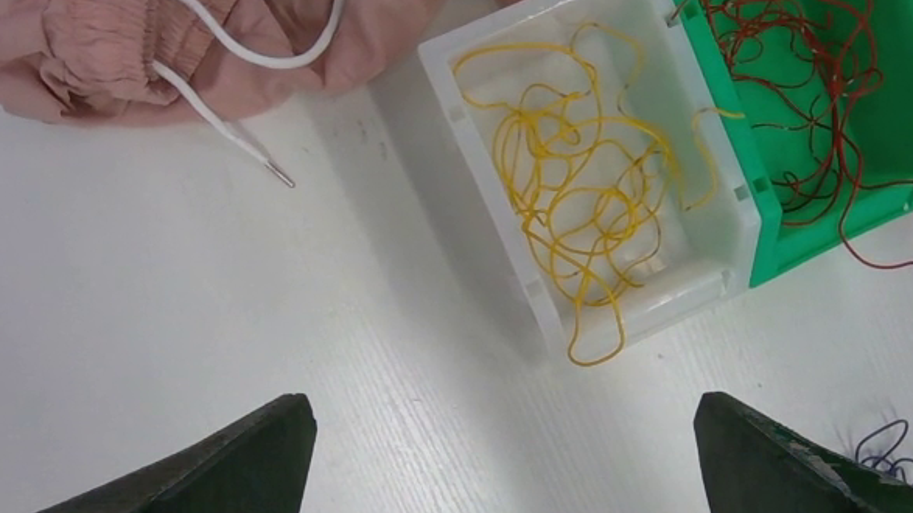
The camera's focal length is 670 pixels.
the on-screen vertical direction for getting the white bin at (650, 297) to the pink cloth at (76, 20) is up
from the camera's view, the white bin at (650, 297) is, relative to the pink cloth at (76, 20), on the right.
